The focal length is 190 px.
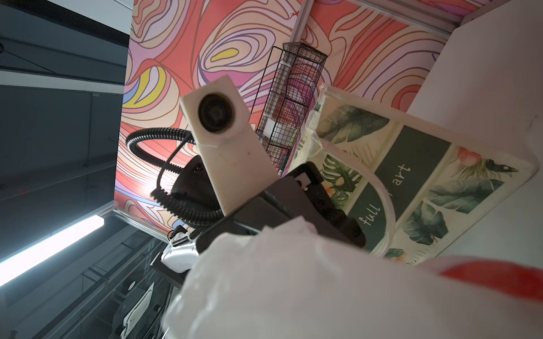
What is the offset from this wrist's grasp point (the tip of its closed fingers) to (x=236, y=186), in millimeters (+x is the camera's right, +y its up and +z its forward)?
(-15, 40, 32)

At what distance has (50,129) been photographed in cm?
207.4

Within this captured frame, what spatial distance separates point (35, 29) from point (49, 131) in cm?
93.2

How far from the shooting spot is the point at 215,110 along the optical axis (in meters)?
0.113

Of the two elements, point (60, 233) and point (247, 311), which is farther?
point (60, 233)

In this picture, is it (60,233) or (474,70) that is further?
(60,233)

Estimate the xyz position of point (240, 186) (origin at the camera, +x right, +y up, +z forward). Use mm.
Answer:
(-14, -11, 127)

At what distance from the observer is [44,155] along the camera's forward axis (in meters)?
2.090

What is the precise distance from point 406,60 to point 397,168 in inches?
18.76

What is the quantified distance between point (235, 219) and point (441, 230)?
13.25 inches

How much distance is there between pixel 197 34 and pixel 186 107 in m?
0.685

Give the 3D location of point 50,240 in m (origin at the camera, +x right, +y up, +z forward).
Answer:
(-0.714, -0.229, 0.644)

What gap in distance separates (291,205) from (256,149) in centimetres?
4.7

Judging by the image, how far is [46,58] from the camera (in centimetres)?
180.2

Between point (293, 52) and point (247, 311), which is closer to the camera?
point (247, 311)

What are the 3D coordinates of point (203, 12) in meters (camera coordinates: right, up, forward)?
(-0.185, 0.479, 0.619)

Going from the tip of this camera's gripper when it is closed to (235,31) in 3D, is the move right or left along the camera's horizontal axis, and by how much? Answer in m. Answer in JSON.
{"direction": "left", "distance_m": 0.081}

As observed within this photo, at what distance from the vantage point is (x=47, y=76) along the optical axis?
1418mm

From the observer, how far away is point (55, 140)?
214.5 cm

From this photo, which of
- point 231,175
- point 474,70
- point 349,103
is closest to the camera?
point 231,175

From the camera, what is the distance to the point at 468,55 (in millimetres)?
391

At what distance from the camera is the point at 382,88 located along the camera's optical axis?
0.581 meters

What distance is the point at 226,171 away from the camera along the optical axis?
12.3 centimetres

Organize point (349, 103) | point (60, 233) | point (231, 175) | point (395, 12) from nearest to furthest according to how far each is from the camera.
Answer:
1. point (231, 175)
2. point (349, 103)
3. point (395, 12)
4. point (60, 233)

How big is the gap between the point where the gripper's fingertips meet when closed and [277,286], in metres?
0.039

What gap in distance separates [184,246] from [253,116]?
0.453 metres

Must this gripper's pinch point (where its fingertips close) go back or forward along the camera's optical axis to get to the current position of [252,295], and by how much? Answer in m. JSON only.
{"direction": "back", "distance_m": 0.034}
